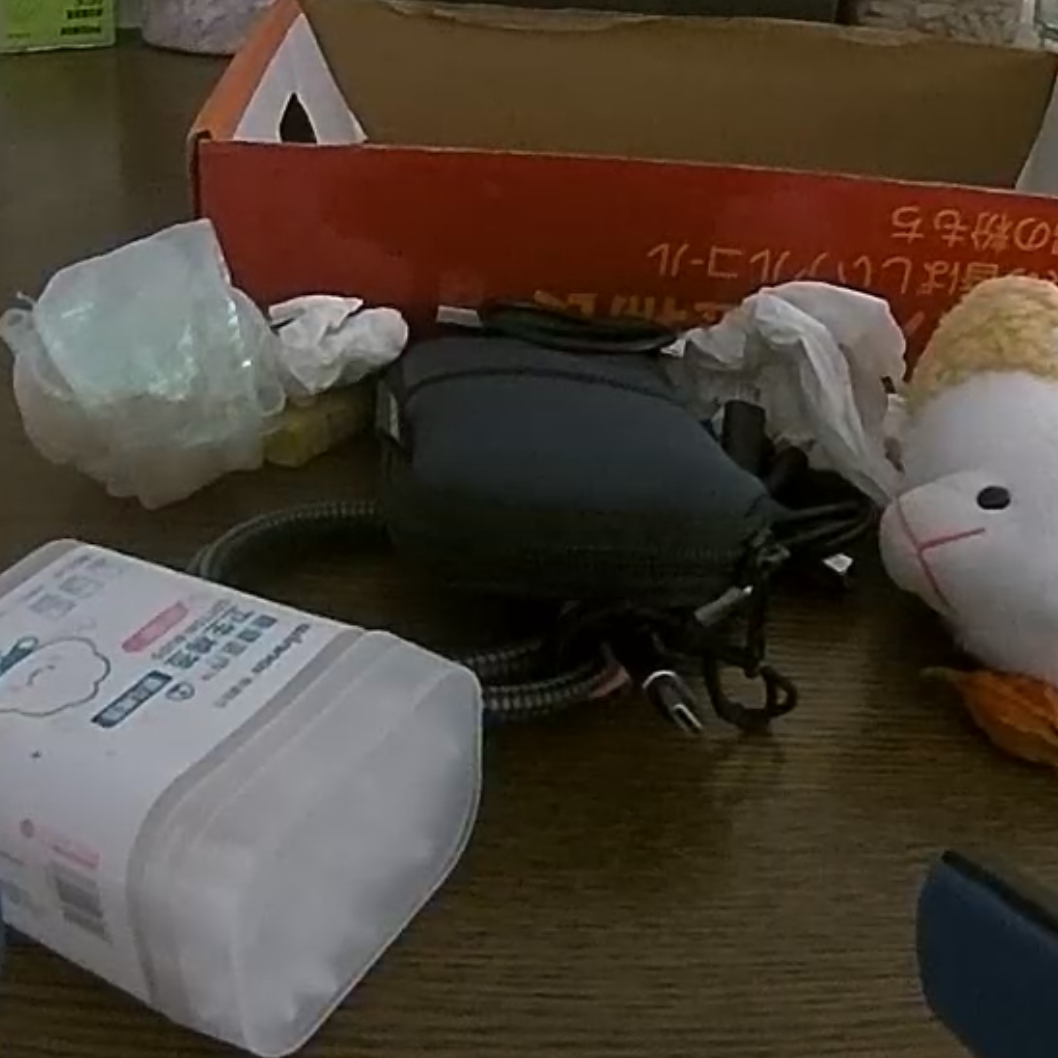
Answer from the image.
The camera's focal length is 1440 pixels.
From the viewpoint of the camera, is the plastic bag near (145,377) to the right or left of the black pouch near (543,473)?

left

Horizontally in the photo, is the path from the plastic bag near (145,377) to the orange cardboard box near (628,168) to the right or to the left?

right

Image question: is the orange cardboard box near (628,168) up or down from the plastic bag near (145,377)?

up

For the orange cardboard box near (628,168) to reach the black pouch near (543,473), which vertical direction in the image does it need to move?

down

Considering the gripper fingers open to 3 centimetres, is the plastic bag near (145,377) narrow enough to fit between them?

no

